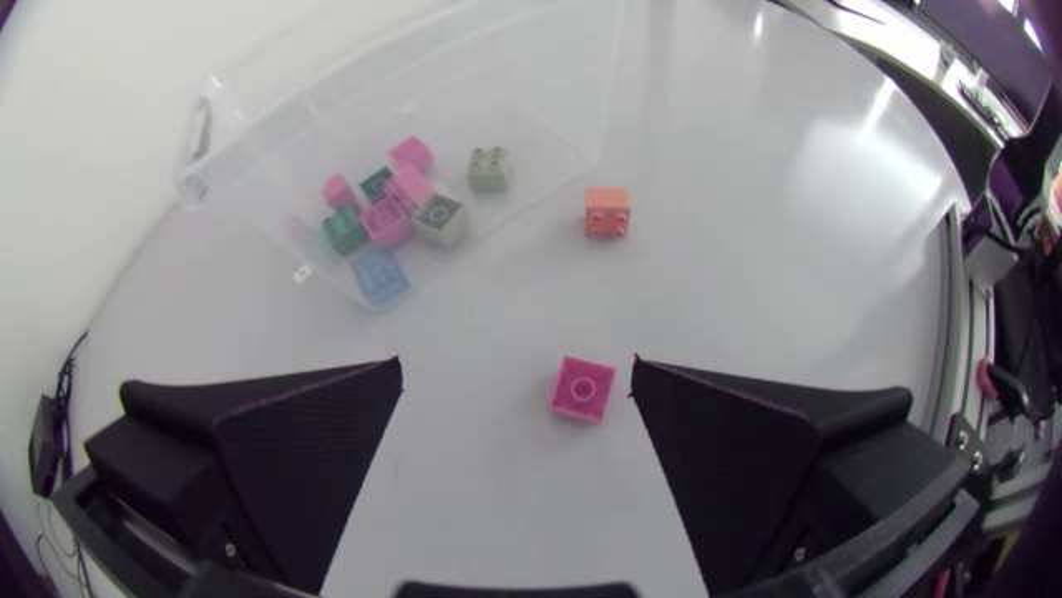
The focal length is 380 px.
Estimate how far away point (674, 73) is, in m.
0.378
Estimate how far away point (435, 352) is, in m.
0.243
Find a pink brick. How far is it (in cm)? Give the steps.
Position in the image: (581, 389)
Edges: (574, 418), (589, 363)
Size in the image = sqrt((589 - 574)^2 + (418 - 363)^2) = 57 px
Real size ≈ 3.2 cm
Distance from the camera = focal length * real size / size in the image = 380 * 3.2 / 57 = 21.3 cm
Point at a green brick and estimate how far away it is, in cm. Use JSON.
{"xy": [488, 163], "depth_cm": 22.6}
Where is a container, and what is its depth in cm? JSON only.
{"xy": [477, 73], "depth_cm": 16.0}
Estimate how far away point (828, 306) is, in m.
0.212
